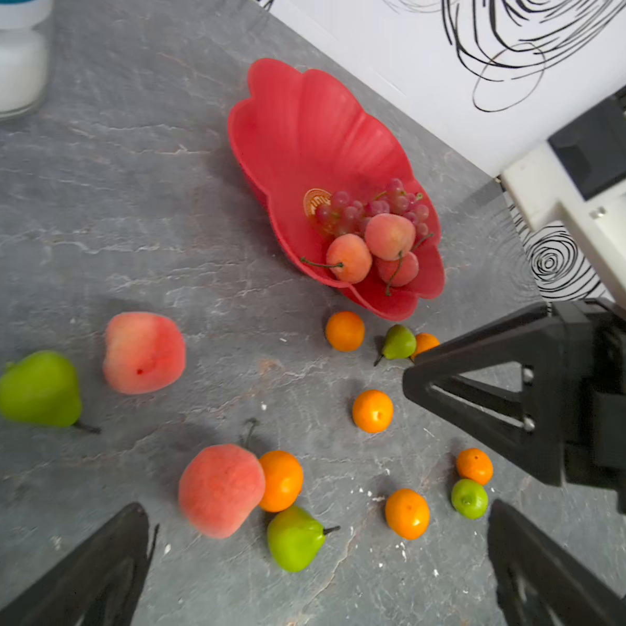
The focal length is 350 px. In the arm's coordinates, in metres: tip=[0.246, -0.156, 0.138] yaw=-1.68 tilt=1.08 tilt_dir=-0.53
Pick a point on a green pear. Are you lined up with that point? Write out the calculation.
Green pear: pixel (36, 385)
Spot straight below the gripper: (181, 517)
Gap right in the image ≈ -0.072 m
Gap up in the image ≈ 0.048 m
Image right, in the arm's axes = (cos(yaw), sin(yaw)) = (cos(-1.68), sin(-1.68)) = (-0.109, -0.994)
Image up, in the arm's axes = (-sin(yaw), cos(yaw)) = (0.994, -0.109)
Move = gap right × image right + gap up × image up = -0.072 × (-0.109, -0.994) + 0.048 × (0.994, -0.109) = (0.056, 0.066) m
New position = tip + move = (0.246, -0.156) + (0.056, 0.066) = (0.302, -0.090) m
Distance to move = √(0.056² + 0.066²) = 0.087 m
Lined up (within 0.02 m)? 0.087 ≥ 0.02, so no
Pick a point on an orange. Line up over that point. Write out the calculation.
Orange: pixel (408, 512)
Spot straight below the gripper: (181, 517)
Gap right in the image ≈ 0.164 m
Gap up in the image ≈ 0.001 m
Image right, in the arm's axes = (cos(yaw), sin(yaw)) = (cos(-1.68), sin(-1.68)) = (-0.109, -0.994)
Image up, in the arm's axes = (-sin(yaw), cos(yaw)) = (0.994, -0.109)
Move = gap right × image right + gap up × image up = 0.164 × (-0.109, -0.994) + 0.001 × (0.994, -0.109) = (-0.017, -0.163) m
New position = tip + move = (0.246, -0.156) + (-0.017, -0.163) = (0.229, -0.319) m
Distance to move = √((-0.017)² + (-0.163)²) = 0.164 m
Lined up before moving (within 0.02 m)? 0.164 ≥ 0.02, so no
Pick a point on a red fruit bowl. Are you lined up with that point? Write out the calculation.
Red fruit bowl: pixel (307, 140)
Spot straight below the gripper: (181, 517)
Gap right in the image ≈ 0.081 m
Gap up in the image ≈ 0.329 m
Image right, in the arm's axes = (cos(yaw), sin(yaw)) = (cos(-1.68), sin(-1.68)) = (-0.109, -0.994)
Image up, in the arm's axes = (-sin(yaw), cos(yaw)) = (0.994, -0.109)
Move = gap right × image right + gap up × image up = 0.081 × (-0.109, -0.994) + 0.329 × (0.994, -0.109) = (0.318, -0.116) m
New position = tip + move = (0.246, -0.156) + (0.318, -0.116) = (0.564, -0.272) m
Distance to move = √(0.318² + (-0.116)²) = 0.338 m
Lined up (within 0.02 m)? 0.338 ≥ 0.02, so no
